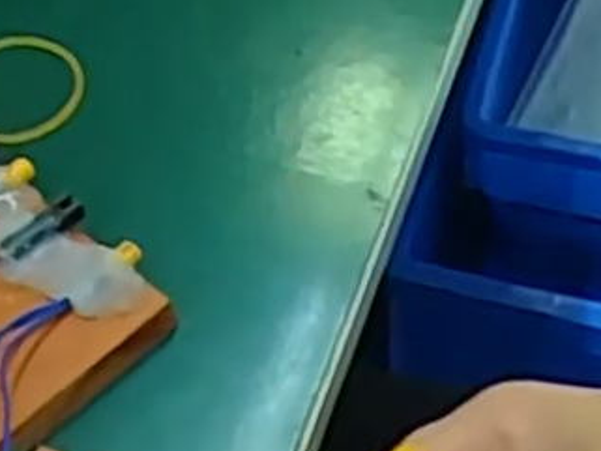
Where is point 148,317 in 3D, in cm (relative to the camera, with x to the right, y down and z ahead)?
(-4.3, 2.6, 36.4)

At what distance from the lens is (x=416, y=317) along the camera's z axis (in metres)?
0.750

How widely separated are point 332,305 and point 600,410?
86 millimetres

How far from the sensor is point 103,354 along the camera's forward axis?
0.357 meters

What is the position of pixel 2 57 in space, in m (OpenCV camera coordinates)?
(-0.103, -0.058, 0.447)

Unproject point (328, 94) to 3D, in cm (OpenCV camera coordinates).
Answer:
(0.9, -4.4, 43.2)

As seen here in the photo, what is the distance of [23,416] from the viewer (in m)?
0.343

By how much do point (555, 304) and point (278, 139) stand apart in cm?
34.8

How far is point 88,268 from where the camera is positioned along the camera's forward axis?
1.205 ft

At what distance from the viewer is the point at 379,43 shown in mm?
445

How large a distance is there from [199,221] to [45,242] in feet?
0.167

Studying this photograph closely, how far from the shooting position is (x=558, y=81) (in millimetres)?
829

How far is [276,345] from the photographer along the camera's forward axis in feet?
1.210

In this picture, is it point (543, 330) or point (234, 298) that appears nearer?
point (234, 298)

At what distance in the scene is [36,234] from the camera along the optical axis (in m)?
0.373

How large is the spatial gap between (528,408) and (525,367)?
0.427 meters

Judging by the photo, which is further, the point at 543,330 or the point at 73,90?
the point at 543,330

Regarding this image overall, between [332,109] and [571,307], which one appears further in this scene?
[571,307]

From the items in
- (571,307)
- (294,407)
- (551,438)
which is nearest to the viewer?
(551,438)

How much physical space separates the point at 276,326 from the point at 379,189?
0.060 metres

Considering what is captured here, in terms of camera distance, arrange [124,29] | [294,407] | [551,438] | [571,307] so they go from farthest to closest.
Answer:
[571,307] → [124,29] → [294,407] → [551,438]

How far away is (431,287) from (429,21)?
301 millimetres

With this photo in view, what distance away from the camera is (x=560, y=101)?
0.822 metres
